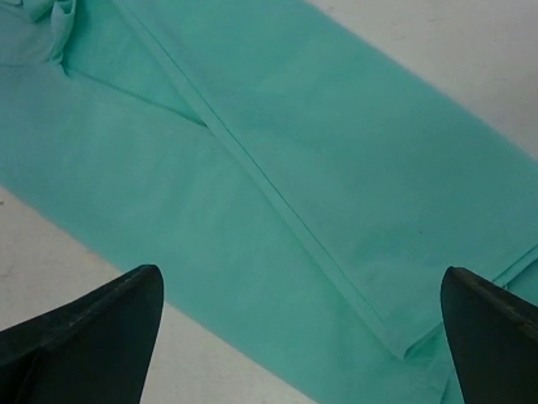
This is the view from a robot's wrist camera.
The side offset from the fingertips to the teal cloth located at column 206, row 131 works out to 63 mm to the left.
The gripper's remaining advance to be level with the teal cloth located at column 206, row 131 is 184 mm.
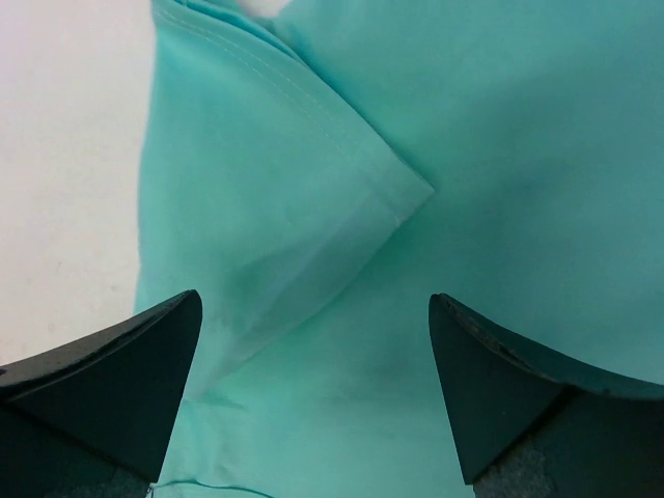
The side offset from the fingertips to the teal cloth located at column 354, row 160 works out to 14 mm to the right.
The gripper's remaining advance to be level with the teal cloth located at column 354, row 160 is 59 mm.
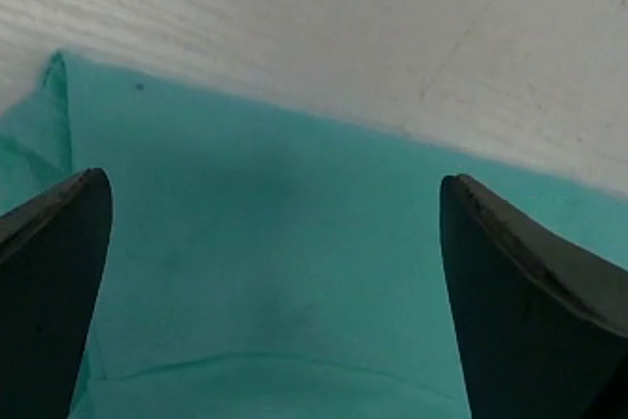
The side offset from the fingertips to the teal cloth located at column 274, row 393 works out to 4 mm to the left.
